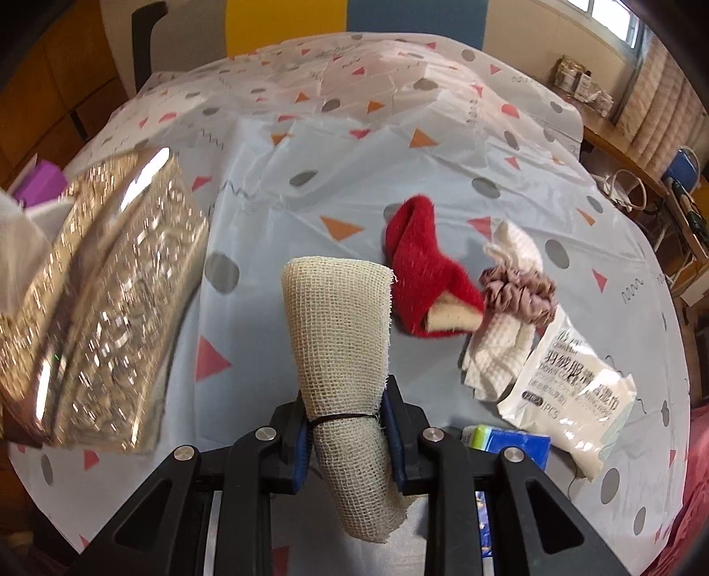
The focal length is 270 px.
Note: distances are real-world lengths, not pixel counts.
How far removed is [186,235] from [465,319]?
0.178m

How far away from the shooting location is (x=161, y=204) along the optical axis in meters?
0.118

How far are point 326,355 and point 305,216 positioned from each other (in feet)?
0.488

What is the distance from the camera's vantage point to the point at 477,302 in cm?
13.6

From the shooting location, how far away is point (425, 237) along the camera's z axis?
155 millimetres

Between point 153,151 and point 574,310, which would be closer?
point 153,151

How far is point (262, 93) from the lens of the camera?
14.89 inches

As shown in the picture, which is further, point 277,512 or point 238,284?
point 238,284

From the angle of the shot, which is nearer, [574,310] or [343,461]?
[343,461]

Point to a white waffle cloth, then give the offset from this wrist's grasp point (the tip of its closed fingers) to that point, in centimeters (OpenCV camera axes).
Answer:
(496, 359), offset (8.6, -0.7, 1.2)

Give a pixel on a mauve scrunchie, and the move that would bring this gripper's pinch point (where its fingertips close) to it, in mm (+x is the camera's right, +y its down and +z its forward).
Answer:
(521, 293), offset (101, -46, 8)

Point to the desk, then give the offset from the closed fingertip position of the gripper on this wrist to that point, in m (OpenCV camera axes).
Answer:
[284, 177], offset (-0.060, -0.158, 0.097)

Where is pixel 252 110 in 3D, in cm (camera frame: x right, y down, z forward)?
(-15.5, -32.3, 33.4)

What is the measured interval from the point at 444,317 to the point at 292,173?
0.620ft

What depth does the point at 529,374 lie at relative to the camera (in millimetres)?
136

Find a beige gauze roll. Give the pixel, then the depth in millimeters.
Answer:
[339,337], 93 millimeters

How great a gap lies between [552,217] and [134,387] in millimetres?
376

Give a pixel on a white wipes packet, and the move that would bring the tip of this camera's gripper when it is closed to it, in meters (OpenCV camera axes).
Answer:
(572, 395), offset (0.133, 0.015, -0.013)

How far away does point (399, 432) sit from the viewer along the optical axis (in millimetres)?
80

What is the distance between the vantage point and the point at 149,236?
11.4 cm

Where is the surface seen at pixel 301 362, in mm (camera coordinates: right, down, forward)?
(-16, 19, 94)

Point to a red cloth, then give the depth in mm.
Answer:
(426, 275), 141 mm

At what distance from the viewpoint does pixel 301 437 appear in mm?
80
